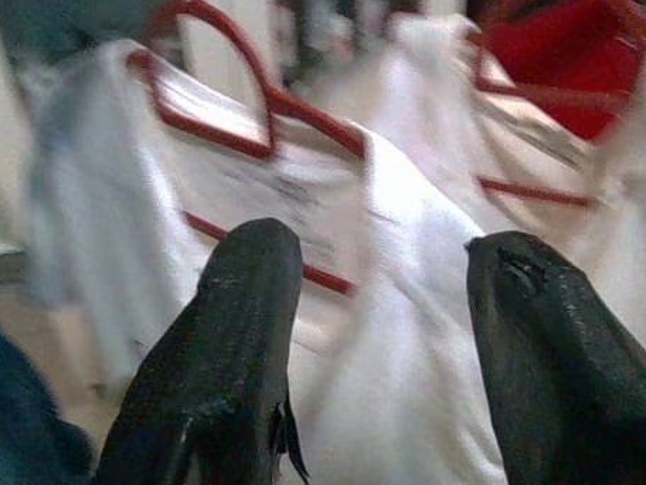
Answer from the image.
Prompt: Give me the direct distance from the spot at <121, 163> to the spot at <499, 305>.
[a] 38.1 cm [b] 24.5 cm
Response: b

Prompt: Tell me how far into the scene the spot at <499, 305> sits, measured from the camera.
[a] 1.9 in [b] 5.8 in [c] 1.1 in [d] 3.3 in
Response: d

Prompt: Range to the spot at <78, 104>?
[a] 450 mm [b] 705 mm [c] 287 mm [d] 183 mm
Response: c

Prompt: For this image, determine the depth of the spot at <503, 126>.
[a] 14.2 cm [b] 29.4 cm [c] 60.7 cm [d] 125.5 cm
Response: b

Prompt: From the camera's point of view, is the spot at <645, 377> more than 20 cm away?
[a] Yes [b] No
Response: b

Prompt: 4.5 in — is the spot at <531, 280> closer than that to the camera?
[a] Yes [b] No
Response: a

